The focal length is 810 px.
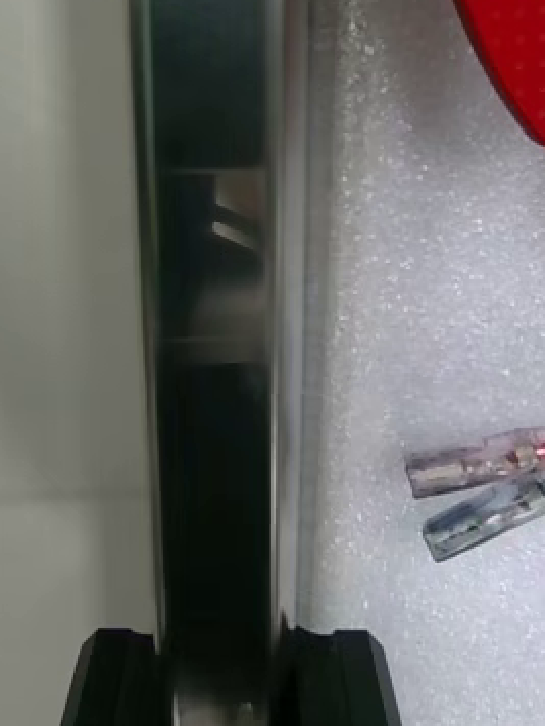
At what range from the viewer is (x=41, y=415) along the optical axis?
0.382 ft

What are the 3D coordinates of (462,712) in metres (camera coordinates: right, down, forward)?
(0.034, 0.062, 0.154)

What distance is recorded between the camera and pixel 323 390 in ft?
0.406

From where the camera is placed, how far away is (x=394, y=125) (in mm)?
109

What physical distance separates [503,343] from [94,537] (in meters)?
0.069

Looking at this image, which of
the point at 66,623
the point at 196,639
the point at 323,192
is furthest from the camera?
the point at 66,623

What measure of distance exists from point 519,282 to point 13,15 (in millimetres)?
80

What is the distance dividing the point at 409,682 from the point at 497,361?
61 millimetres

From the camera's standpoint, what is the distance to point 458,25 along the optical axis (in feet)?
0.346

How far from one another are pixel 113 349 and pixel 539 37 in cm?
6.9

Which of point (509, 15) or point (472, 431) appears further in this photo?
point (472, 431)

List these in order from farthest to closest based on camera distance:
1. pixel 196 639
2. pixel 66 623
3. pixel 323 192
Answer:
1. pixel 66 623
2. pixel 323 192
3. pixel 196 639

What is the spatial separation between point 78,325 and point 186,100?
2.04 inches

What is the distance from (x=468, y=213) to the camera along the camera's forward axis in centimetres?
11.5

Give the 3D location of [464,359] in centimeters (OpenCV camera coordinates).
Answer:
(2.9, -0.1, 12.4)

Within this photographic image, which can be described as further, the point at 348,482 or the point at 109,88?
the point at 348,482

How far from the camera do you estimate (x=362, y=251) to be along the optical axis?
0.115 meters

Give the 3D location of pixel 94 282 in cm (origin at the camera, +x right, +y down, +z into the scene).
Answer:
(-2.4, -1.1, 11.0)

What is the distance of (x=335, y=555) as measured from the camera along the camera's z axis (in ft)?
0.445

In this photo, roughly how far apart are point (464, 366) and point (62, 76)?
0.235ft

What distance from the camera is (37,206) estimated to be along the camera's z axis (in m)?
0.104

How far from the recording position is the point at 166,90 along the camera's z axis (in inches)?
2.61
